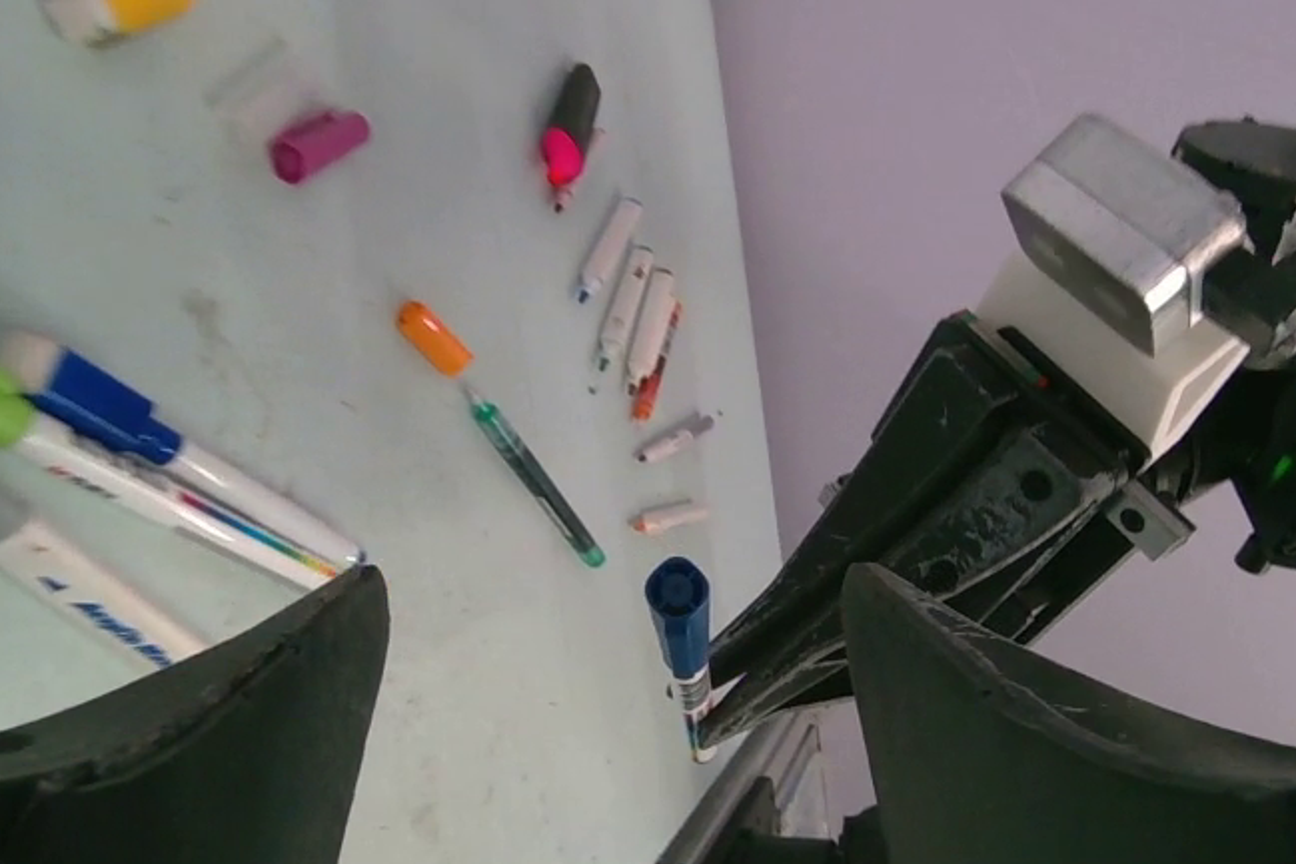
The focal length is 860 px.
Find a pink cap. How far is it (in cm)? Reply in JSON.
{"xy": [320, 142], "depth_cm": 25.4}
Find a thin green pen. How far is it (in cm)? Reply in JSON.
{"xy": [536, 479], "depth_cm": 36.5}
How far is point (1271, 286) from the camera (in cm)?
16.2
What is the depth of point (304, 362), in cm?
25.2
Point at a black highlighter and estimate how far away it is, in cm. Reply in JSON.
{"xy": [572, 120], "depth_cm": 42.0}
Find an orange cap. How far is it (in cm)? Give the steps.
Location: (430, 336)
Opposite edges: (400, 306), (463, 369)
Size in the image = √((463 − 400)² + (369 − 306)²) = 89 px
Actual size ≈ 3.2 cm
Depth = focal length × actual size / size in the image = 860 × 3.2 / 89 = 30.9 cm
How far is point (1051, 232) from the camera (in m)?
0.175
